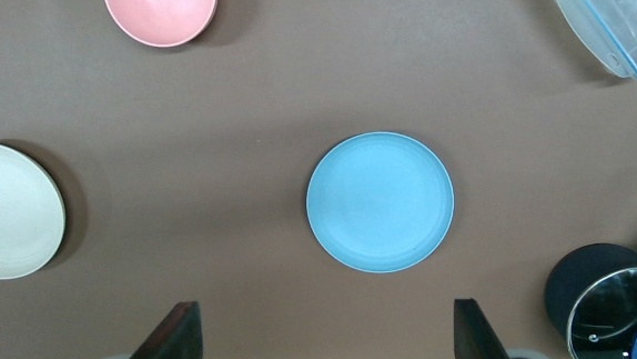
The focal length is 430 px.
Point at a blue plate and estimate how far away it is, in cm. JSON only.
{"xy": [381, 191], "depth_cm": 59.8}
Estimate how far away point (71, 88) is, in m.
0.583
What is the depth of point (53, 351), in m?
0.652
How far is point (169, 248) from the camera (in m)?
0.621
